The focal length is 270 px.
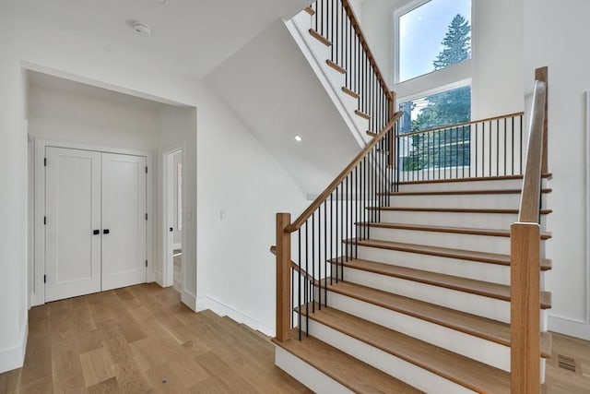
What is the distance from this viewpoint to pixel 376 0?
18.5 feet

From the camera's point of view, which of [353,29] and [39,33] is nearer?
[39,33]

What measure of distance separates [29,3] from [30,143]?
6.10 feet

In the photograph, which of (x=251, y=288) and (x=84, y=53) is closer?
(x=84, y=53)

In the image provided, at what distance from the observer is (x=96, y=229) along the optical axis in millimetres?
3795

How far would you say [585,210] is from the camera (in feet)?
9.24

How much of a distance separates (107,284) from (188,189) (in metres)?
1.91

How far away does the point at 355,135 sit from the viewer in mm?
3096

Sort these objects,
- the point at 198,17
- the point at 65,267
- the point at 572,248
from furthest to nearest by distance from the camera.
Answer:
the point at 65,267
the point at 572,248
the point at 198,17

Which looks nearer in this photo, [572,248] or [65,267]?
[572,248]

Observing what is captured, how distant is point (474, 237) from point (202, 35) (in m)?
3.02

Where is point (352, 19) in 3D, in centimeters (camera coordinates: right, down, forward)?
(62, -192, 297)

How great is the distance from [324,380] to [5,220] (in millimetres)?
2706

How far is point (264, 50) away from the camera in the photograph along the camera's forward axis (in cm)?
267

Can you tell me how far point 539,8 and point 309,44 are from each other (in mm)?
2817

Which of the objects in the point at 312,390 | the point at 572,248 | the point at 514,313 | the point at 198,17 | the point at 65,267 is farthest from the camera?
the point at 65,267

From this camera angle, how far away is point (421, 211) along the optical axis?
113 inches

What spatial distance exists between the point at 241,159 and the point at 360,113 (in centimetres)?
171

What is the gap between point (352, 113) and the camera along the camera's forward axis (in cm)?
300

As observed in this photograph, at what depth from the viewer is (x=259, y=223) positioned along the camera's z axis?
4109mm

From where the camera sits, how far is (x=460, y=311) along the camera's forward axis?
193 centimetres

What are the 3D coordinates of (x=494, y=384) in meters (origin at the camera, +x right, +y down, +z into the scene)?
(1.06, 0.99, 1.45)

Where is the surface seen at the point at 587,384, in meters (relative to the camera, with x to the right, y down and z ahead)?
(2.16, 1.38, 2.02)
